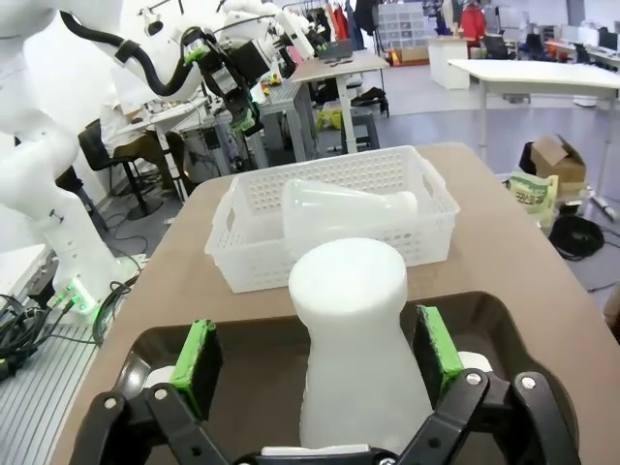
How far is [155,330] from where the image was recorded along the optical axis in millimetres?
353

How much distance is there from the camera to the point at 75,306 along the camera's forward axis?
0.649 metres

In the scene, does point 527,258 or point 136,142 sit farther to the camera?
point 136,142

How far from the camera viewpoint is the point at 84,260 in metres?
0.633

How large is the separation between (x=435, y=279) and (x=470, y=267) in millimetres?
48

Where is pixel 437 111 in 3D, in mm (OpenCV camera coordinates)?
(1519, -1558, 3839)

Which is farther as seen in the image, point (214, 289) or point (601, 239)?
point (601, 239)

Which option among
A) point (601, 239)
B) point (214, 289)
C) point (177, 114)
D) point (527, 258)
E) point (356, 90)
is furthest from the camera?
point (356, 90)

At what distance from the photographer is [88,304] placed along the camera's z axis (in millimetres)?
652

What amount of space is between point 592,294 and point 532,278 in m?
1.402

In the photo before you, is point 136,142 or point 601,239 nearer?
point 601,239

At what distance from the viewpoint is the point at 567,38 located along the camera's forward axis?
4452 mm

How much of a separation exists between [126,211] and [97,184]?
585 mm

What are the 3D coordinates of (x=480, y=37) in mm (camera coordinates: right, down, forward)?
(2840, -3413, 4679)

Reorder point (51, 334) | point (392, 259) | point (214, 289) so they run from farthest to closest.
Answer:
point (51, 334)
point (214, 289)
point (392, 259)

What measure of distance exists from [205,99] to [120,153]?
797 mm

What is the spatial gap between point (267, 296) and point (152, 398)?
0.326 meters

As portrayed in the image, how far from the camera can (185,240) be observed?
1.840 ft

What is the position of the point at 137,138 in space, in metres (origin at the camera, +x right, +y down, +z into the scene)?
(-1.323, -0.788, 2.369)

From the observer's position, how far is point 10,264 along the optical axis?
82.1 centimetres

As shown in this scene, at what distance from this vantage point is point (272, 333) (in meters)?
0.342

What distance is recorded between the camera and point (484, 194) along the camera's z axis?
0.505 metres

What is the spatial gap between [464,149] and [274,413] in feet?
2.020
